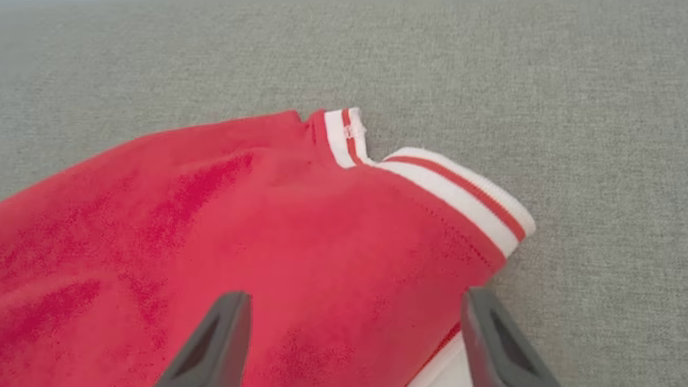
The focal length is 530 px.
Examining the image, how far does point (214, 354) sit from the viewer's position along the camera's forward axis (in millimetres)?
88

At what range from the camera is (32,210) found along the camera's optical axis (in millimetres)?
214

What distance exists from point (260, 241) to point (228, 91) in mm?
129

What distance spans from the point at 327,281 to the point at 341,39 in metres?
0.179

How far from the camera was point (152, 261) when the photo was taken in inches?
8.01

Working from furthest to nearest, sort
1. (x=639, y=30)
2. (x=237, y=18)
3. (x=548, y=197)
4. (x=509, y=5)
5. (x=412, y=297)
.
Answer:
(x=237, y=18)
(x=509, y=5)
(x=639, y=30)
(x=548, y=197)
(x=412, y=297)

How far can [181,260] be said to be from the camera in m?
0.201

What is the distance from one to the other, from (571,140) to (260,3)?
0.693 feet

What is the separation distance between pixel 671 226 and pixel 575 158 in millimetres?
47

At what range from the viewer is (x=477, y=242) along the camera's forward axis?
0.535ft

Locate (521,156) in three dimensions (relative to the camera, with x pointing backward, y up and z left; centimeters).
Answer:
(-22.4, 1.6, -7.6)

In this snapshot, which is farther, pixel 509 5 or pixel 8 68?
pixel 8 68

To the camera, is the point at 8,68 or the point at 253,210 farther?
the point at 8,68

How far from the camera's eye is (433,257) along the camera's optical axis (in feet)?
0.524

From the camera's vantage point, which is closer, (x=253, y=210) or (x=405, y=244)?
(x=405, y=244)

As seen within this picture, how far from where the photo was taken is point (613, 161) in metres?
0.213

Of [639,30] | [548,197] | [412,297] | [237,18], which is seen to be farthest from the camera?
[237,18]

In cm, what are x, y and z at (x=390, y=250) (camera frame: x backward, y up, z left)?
(-16.0, -1.7, -1.4)

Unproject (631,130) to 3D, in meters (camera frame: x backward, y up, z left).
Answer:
(-0.221, 0.027, -0.122)

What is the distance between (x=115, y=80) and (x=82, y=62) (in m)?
0.037

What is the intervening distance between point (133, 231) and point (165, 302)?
0.118 feet

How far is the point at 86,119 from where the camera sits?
11.80 inches

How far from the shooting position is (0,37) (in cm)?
38.3
